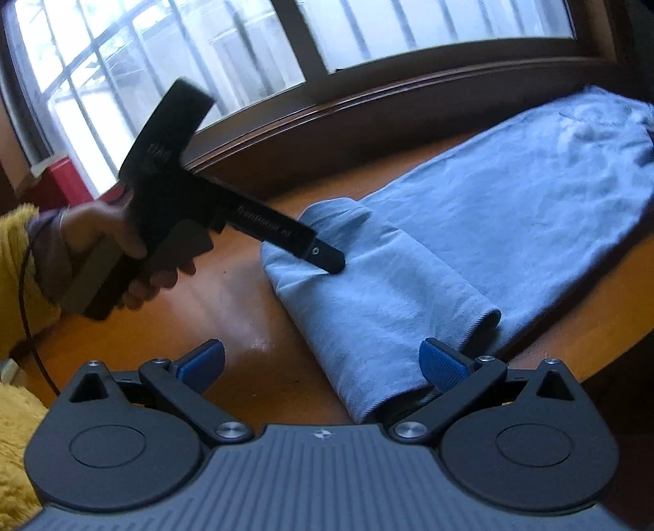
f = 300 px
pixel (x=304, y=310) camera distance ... 7.9 inches.
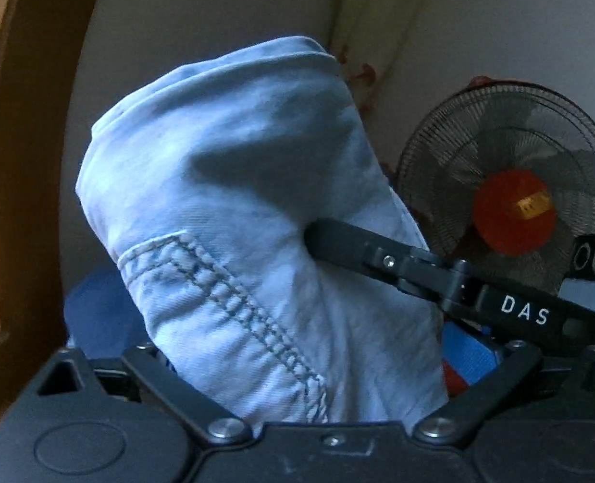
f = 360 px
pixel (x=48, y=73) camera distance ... 10.2 inches.
